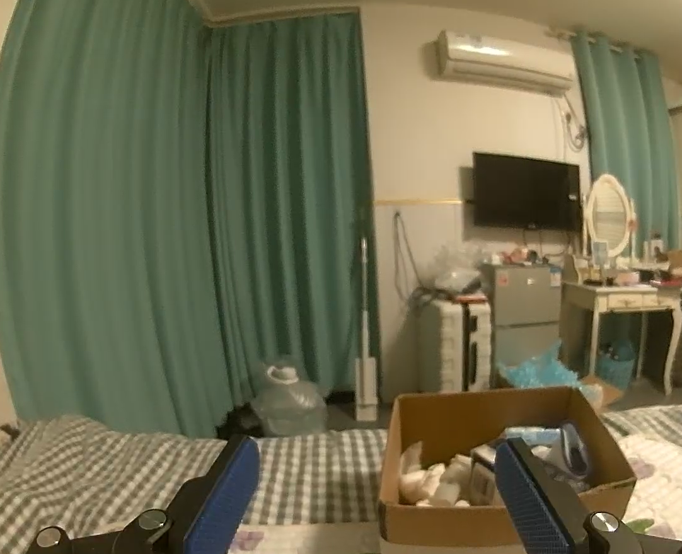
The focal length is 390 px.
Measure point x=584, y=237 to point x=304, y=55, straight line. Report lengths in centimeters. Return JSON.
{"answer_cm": 193.9}
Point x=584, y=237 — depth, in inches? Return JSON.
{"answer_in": 76.8}
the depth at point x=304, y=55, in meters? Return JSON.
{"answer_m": 2.023}
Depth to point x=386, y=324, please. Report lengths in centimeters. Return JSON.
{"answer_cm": 209.4}
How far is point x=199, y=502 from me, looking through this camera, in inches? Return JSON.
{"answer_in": 2.9}
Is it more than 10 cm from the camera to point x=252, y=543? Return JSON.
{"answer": true}
